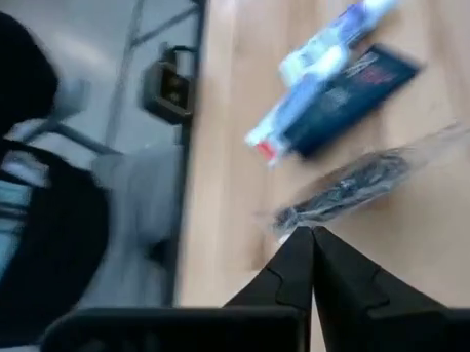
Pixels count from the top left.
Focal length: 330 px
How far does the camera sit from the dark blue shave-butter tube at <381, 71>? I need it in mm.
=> Approximately 232 mm.
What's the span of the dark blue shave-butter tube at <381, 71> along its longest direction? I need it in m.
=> Approximately 0.098 m.
